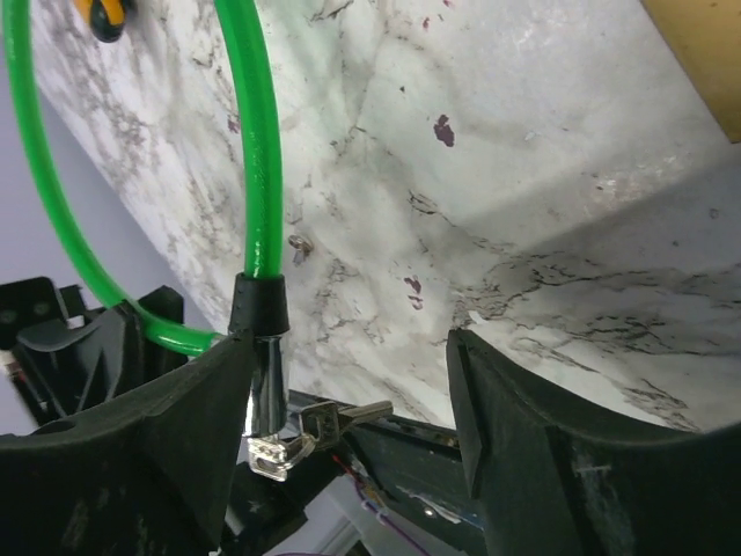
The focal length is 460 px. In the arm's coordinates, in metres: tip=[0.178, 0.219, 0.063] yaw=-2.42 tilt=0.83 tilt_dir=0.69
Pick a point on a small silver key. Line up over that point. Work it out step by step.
Small silver key: pixel (325, 422)
Going straight down, the gripper lands at: (456, 263)
Gap right in the picture ≈ -0.004 m
Gap up in the picture ≈ -0.047 m
Picture right, in the arm's axes = (cos(yaw), sin(yaw)) = (cos(-2.42), sin(-2.42)) = (-0.751, -0.661)
Picture up, in the arm's axes = (-sin(yaw), cos(yaw)) = (0.661, -0.751)
Move = gap right * picture right + gap up * picture up = -0.004 * (-0.751, -0.661) + (-0.047) * (0.661, -0.751) = (-0.028, 0.038) m
Goal = tip + move = (0.178, 0.219) + (-0.028, 0.038) = (0.150, 0.257) m
Distance to move = sqrt((-0.028)^2 + 0.038^2) = 0.047 m
Lined up already (within 0.02 m)? 0.047 >= 0.02, so no
